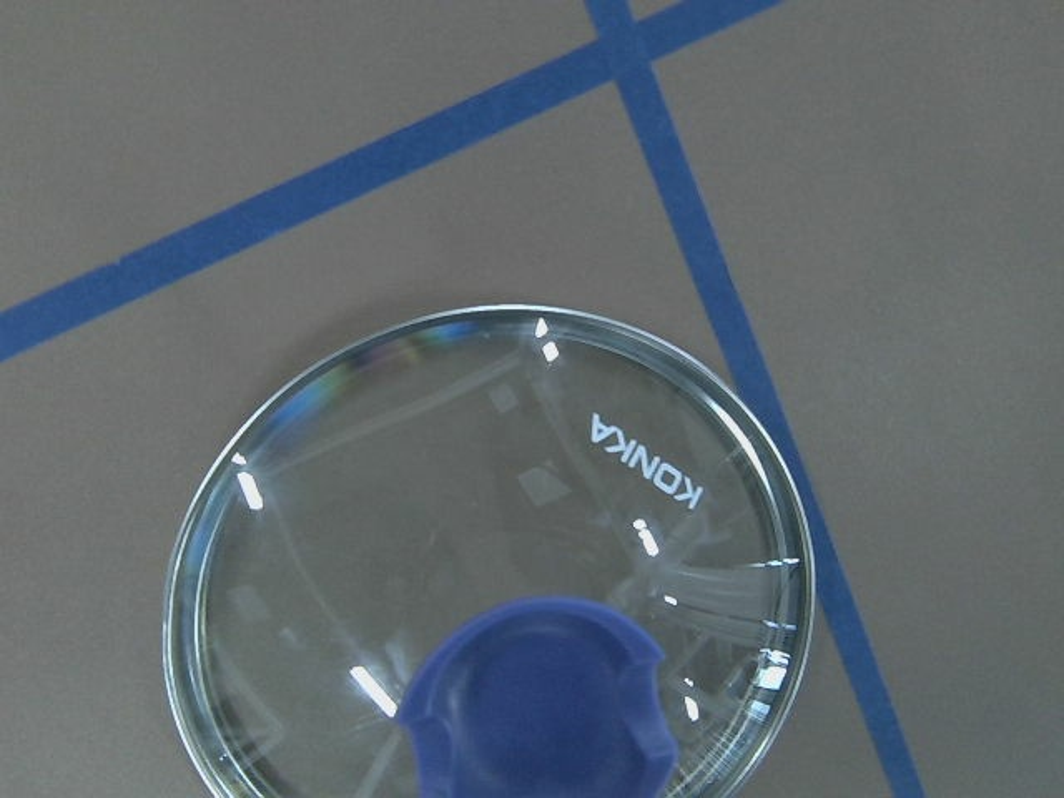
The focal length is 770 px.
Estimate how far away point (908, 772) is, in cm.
24.6
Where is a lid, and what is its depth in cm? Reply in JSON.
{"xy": [496, 557], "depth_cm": 21.3}
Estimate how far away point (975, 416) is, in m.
0.227
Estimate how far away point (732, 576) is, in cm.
21.9
